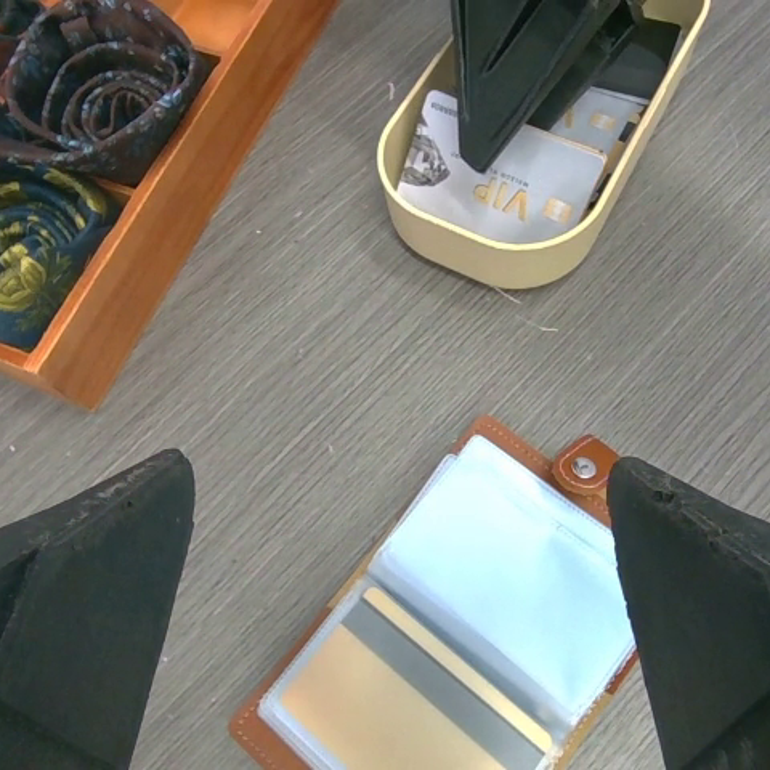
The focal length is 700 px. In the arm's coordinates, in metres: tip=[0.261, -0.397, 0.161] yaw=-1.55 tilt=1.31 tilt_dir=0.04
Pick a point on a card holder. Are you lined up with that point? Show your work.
Card holder: at (461, 634)
Where the gripper would land if lowered straight down: (431, 577)
Error right in the image ≈ 0.011 m
Error up in the image ≈ -0.021 m
Image right, in the arm's axes = (cos(yaw), sin(yaw)) = (cos(-1.55), sin(-1.55)) = (0.021, -1.000)
Image up, in the arm's axes = (-sin(yaw), cos(yaw)) = (1.000, 0.021)
Move = error right * image right + error up * image up = 0.011 * (0.021, -1.000) + (-0.021) * (1.000, 0.021) = (-0.021, -0.011) m
New position = tip + move = (0.261, -0.397) + (-0.021, -0.011) = (0.240, -0.408) m
Length of the move = sqrt((-0.021)^2 + (-0.011)^2) = 0.024 m
Lined up (within 0.02 m)? 0.024 >= 0.02, so no
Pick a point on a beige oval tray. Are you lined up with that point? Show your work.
Beige oval tray: at (480, 255)
Where the gripper would land if lowered straight down: (431, 577)
Error right in the image ≈ 0.025 m
Error up in the image ≈ 0.125 m
Image right, in the arm's axes = (cos(yaw), sin(yaw)) = (cos(-1.55), sin(-1.55)) = (0.021, -1.000)
Image up, in the arm's axes = (-sin(yaw), cos(yaw)) = (1.000, 0.021)
Move = error right * image right + error up * image up = 0.025 * (0.021, -1.000) + 0.125 * (1.000, 0.021) = (0.126, -0.022) m
New position = tip + move = (0.261, -0.397) + (0.126, -0.022) = (0.387, -0.419) m
Length of the move = sqrt(0.126^2 + (-0.022)^2) = 0.128 m
Lined up (within 0.02 m)? 0.128 >= 0.02, so no
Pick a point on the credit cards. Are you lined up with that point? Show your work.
Credit cards: at (518, 180)
Where the gripper would land if lowered straight down: (431, 577)
Error right in the image ≈ 0.045 m
Error up in the image ≈ 0.175 m
Image right, in the arm's axes = (cos(yaw), sin(yaw)) = (cos(-1.55), sin(-1.55)) = (0.021, -1.000)
Image up, in the arm's axes = (-sin(yaw), cos(yaw)) = (1.000, 0.021)
Move = error right * image right + error up * image up = 0.045 * (0.021, -1.000) + 0.175 * (1.000, 0.021) = (0.176, -0.041) m
New position = tip + move = (0.261, -0.397) + (0.176, -0.041) = (0.437, -0.438) m
Length of the move = sqrt(0.176^2 + (-0.041)^2) = 0.181 m
Lined up (within 0.02 m)? 0.181 >= 0.02, so no
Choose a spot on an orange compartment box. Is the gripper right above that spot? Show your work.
Orange compartment box: at (151, 273)
Where the gripper would land if lowered straight down: (431, 577)
Error right in the image ≈ -0.126 m
Error up in the image ≈ 0.137 m
Image right, in the arm's axes = (cos(yaw), sin(yaw)) = (cos(-1.55), sin(-1.55)) = (0.021, -1.000)
Image up, in the arm's axes = (-sin(yaw), cos(yaw)) = (1.000, 0.021)
Move = error right * image right + error up * image up = -0.126 * (0.021, -1.000) + 0.137 * (1.000, 0.021) = (0.134, 0.129) m
New position = tip + move = (0.261, -0.397) + (0.134, 0.129) = (0.395, -0.268) m
Length of the move = sqrt(0.134^2 + 0.129^2) = 0.186 m
Lined up (within 0.02 m)? 0.186 >= 0.02, so no
